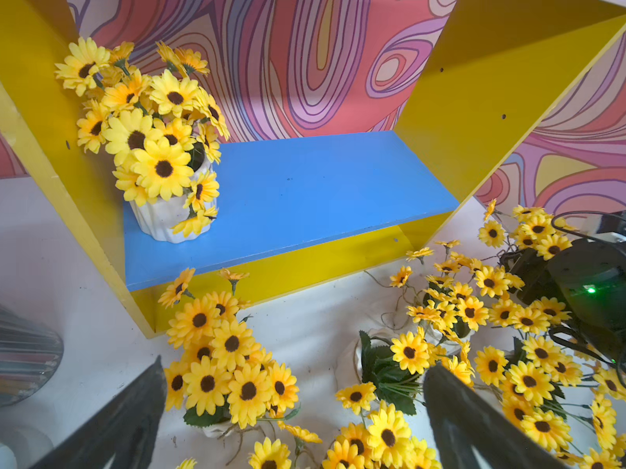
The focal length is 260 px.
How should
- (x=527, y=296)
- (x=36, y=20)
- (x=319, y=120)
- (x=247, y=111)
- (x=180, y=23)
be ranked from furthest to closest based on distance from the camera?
(x=319, y=120)
(x=247, y=111)
(x=180, y=23)
(x=527, y=296)
(x=36, y=20)

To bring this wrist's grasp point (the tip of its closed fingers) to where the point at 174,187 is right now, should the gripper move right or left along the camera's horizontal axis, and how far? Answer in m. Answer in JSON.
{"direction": "left", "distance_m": 0.094}

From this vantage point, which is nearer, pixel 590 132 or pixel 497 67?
pixel 497 67

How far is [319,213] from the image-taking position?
0.366m

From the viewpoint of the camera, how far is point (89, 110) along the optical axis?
0.211 meters

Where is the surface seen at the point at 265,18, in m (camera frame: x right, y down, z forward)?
(-0.089, -0.375, 0.474)

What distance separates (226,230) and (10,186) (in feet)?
1.486

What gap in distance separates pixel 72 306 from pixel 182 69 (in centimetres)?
34.4

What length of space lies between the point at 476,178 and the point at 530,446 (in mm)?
436

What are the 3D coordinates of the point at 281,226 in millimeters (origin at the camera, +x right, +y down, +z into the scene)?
(-42, -10, 336)

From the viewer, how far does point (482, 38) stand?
1.271 feet

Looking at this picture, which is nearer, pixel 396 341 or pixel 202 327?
pixel 202 327

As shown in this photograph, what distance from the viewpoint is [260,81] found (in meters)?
0.554

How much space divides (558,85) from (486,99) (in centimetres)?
8.3

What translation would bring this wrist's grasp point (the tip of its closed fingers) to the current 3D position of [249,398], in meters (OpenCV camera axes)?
(-0.045, 0.075, 0.114)

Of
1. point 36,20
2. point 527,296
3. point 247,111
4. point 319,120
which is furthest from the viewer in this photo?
point 319,120

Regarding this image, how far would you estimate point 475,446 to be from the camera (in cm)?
7.5

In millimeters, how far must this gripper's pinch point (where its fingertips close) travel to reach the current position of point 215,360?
146

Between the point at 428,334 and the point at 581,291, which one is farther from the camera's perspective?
the point at 428,334

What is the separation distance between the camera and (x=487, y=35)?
38.2 centimetres

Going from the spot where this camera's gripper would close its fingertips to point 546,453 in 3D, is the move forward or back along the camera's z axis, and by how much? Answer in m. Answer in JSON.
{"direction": "back", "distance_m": 0.031}

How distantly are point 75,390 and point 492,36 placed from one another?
2.265 feet

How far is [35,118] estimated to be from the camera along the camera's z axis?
13.0 cm

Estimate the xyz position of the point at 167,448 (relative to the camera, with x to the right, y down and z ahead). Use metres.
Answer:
(-0.169, 0.232, 0.294)

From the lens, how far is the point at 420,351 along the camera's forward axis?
28.1 cm

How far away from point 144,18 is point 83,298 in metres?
0.416

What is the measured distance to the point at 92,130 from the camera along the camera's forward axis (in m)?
0.187
